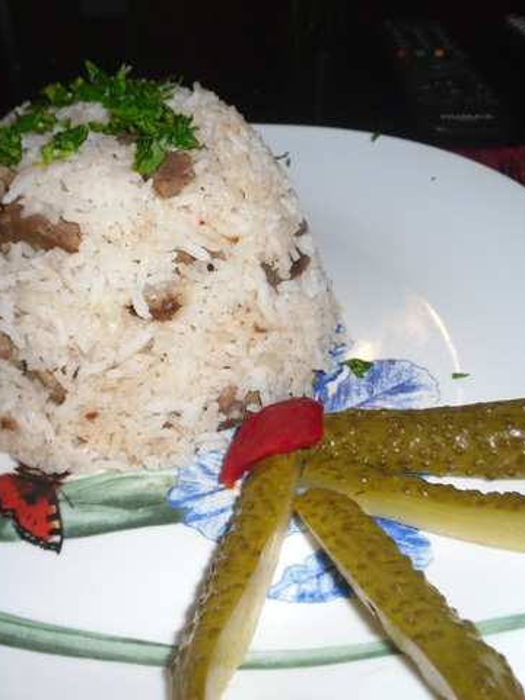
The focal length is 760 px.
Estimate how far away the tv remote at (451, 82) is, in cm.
44.7
